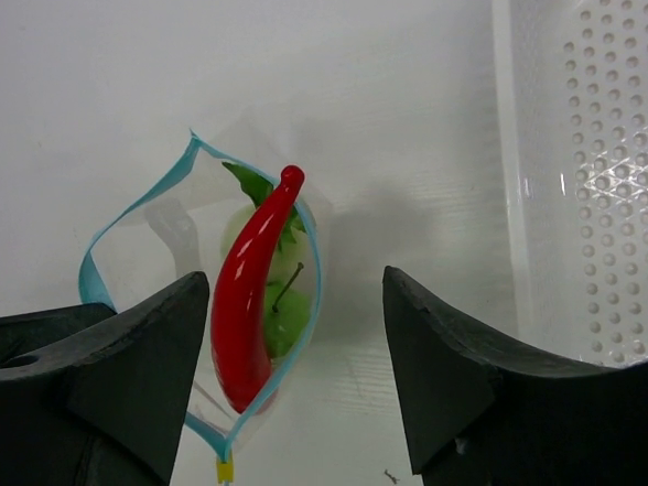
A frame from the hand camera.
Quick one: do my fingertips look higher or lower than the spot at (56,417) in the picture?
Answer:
higher
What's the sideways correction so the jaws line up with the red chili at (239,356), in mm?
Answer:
left: 28
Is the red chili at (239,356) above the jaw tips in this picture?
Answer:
no
